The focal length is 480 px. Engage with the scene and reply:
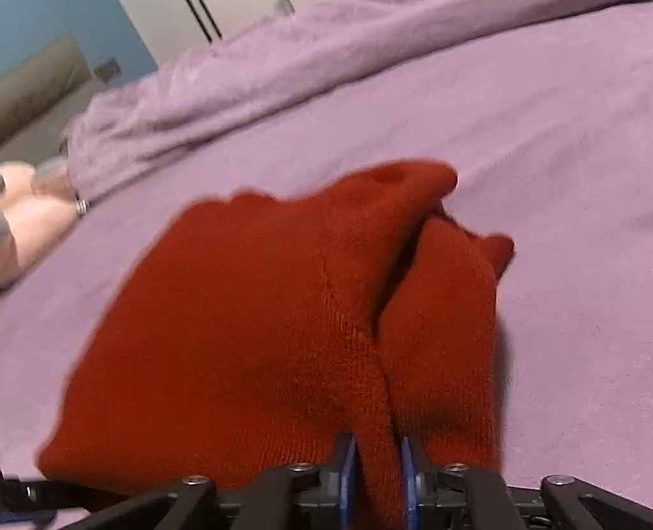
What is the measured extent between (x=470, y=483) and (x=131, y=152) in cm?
102.5

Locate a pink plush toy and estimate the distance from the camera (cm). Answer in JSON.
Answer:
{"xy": [1, 226], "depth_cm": 81.8}

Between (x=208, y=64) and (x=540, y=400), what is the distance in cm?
97.8

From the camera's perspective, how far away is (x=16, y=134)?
1.432 m

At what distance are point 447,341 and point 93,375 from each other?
0.181 meters

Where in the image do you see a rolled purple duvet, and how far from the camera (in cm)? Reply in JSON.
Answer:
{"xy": [373, 28], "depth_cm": 68.6}

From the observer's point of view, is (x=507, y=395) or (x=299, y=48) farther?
(x=299, y=48)

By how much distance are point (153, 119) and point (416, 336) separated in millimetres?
925

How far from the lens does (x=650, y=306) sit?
17.5 cm

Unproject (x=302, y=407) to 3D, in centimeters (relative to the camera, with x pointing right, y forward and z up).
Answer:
(-0.9, 16.7, -5.1)

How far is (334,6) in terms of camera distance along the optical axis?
33.97 inches

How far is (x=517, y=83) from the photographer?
1.433 feet

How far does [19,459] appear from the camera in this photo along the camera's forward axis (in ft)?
1.090

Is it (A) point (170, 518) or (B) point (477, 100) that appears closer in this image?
(A) point (170, 518)

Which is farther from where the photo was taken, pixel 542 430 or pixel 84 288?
pixel 84 288

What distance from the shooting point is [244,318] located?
0.664 feet

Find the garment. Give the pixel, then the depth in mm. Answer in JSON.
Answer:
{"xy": [258, 336], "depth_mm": 191}

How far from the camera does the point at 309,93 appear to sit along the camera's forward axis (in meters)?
0.733

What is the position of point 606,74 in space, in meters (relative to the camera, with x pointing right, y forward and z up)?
(0.252, 0.367, 0.190)

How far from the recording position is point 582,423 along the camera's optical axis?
0.151m
